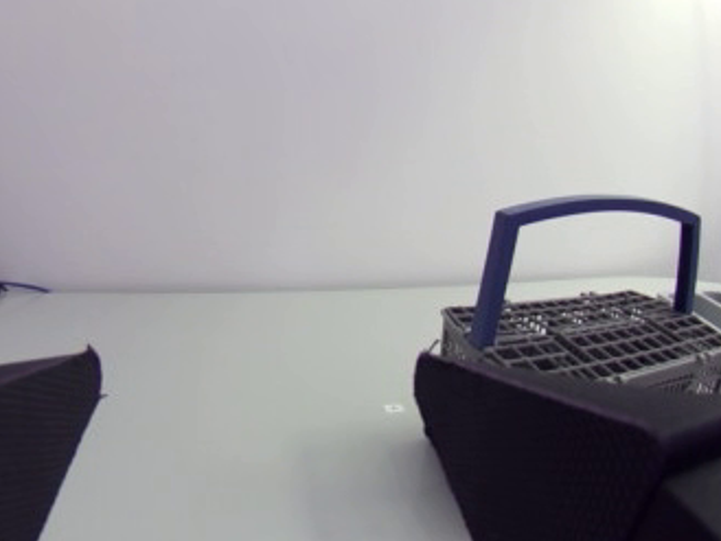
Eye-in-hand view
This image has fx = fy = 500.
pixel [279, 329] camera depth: 64.4 centimetres.
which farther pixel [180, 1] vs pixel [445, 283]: Pixel [445, 283].
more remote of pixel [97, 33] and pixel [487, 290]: Pixel [97, 33].
